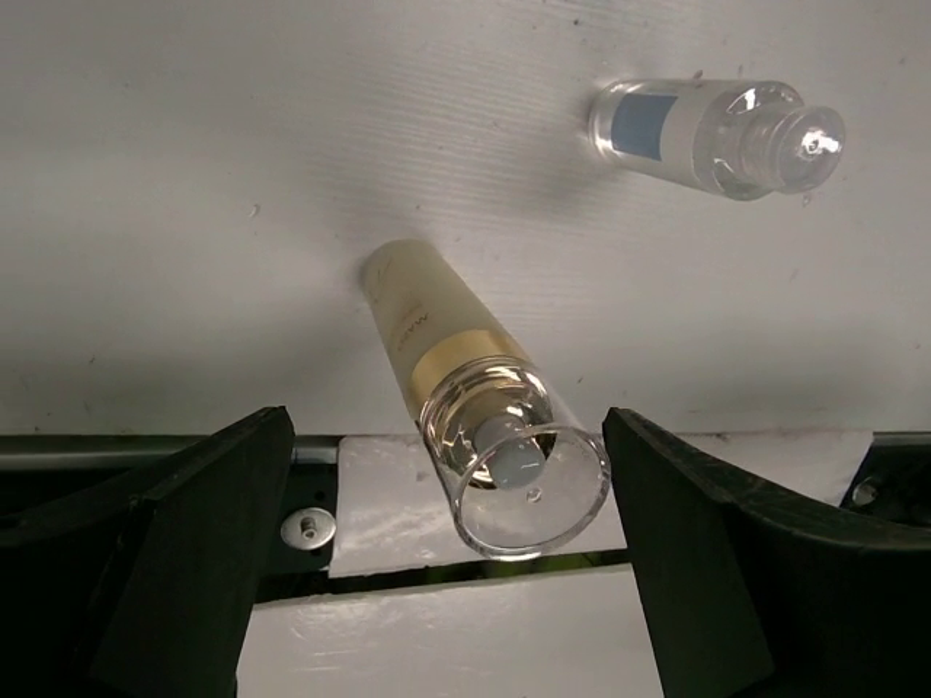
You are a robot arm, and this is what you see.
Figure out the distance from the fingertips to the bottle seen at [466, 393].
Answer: 0.9 centimetres.
